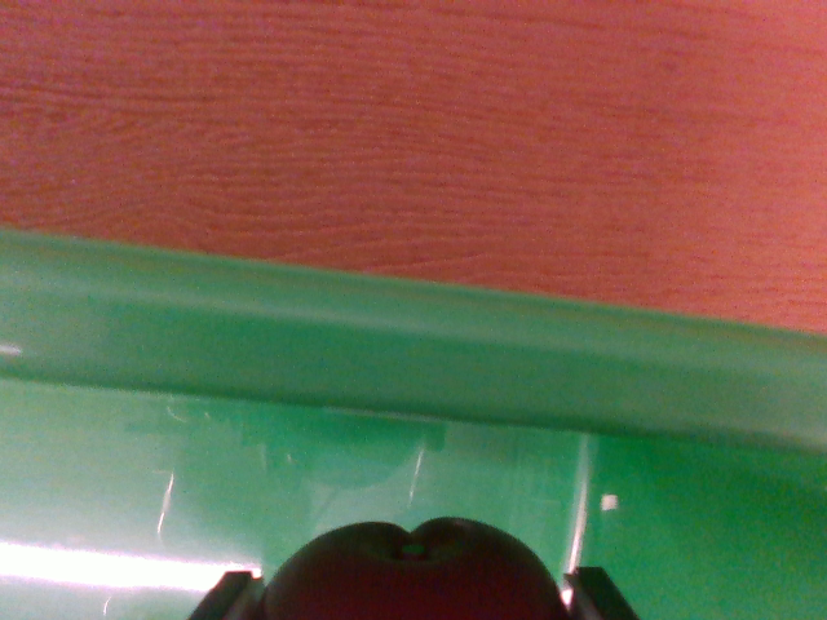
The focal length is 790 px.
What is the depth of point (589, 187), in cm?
20.7
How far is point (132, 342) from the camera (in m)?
0.074
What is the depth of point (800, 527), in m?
0.148
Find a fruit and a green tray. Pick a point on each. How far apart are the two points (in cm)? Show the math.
Fruit: at (458, 568), depth ≈ 12.2 cm
Green tray: at (208, 412), depth ≈ 19.9 cm
Difference in the image plane ≈ 6.1 cm
Depth difference = 19.9 - 12.2 = 7.7 cm
Straight-line distance = √(difference in the image plane² + depth difference²) = √(6.1² + 7.7²) = 9.8 cm
